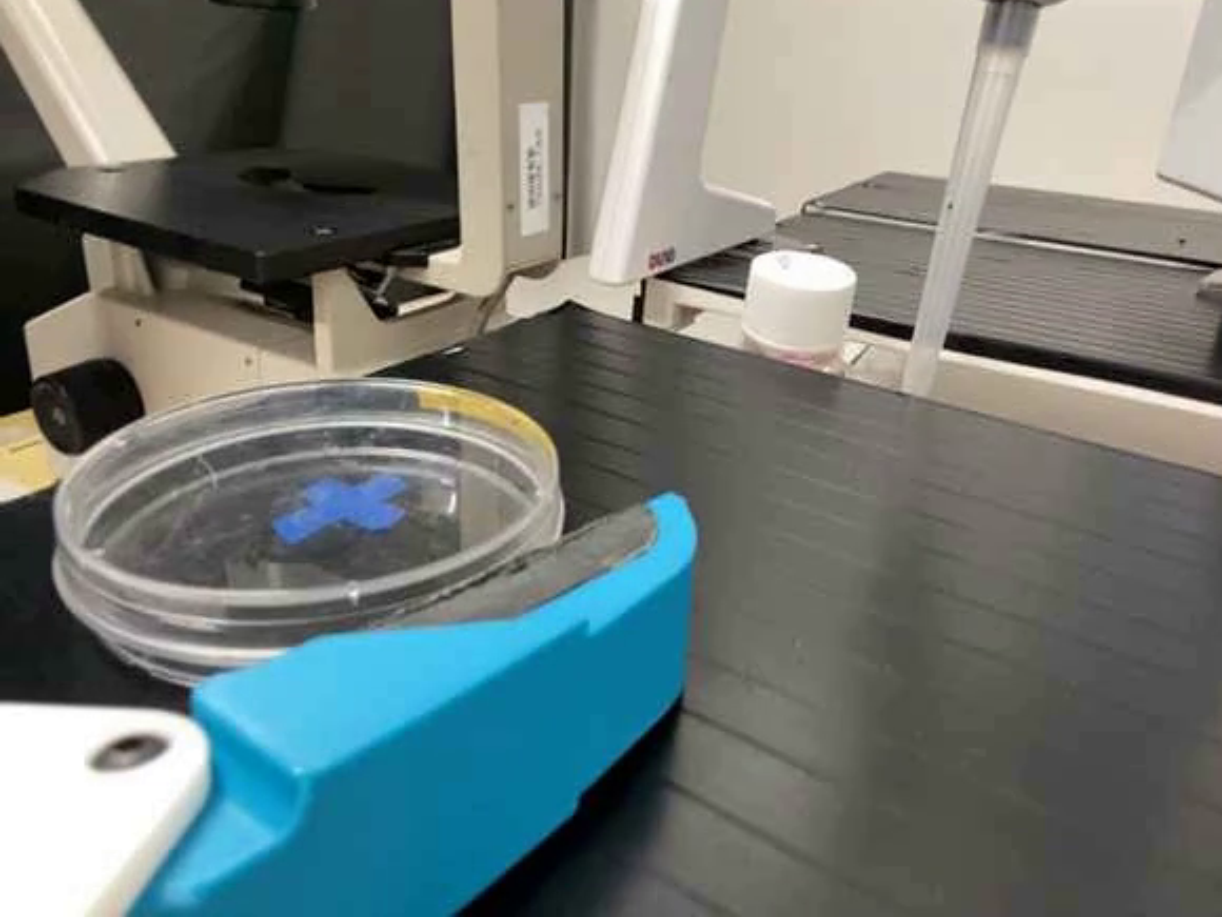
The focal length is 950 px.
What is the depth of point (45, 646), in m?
0.19
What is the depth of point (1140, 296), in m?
0.51
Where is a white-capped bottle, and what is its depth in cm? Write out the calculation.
Position in the image: (801, 302)
Edges: (786, 362), (807, 252)
Size in the image = √((807 - 786)² + (362 - 252)²) = 112 px
Actual size ≈ 4.6 cm
Distance = focal length × actual size / size in the image = 950 × 4.6 / 112 = 39.0 cm
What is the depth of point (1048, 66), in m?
1.09
